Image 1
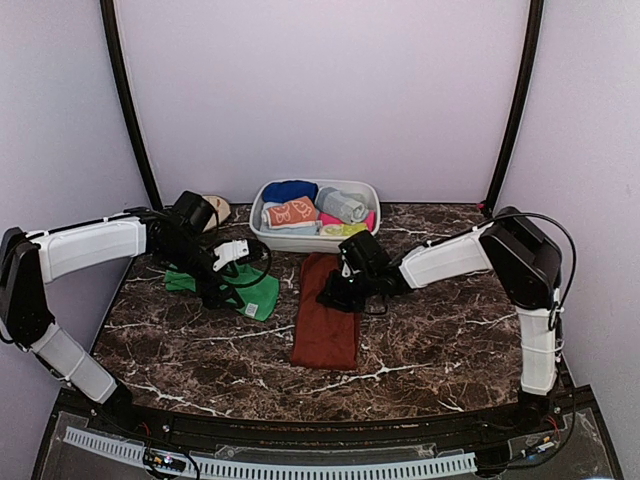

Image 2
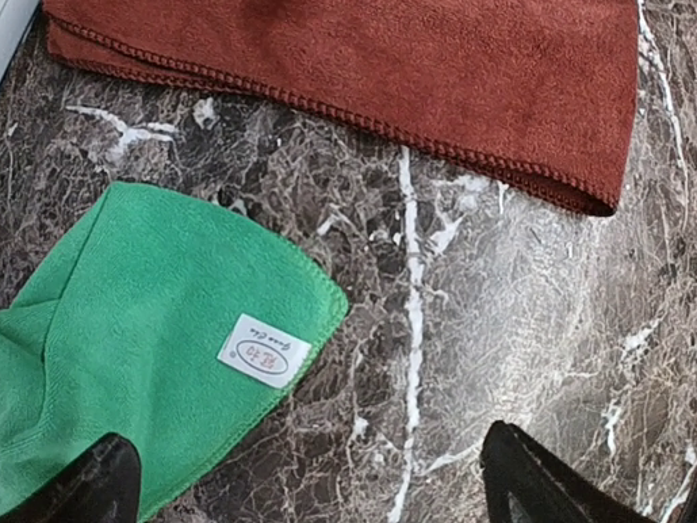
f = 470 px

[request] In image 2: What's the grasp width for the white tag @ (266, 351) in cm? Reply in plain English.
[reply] I'd say 3.5 cm.
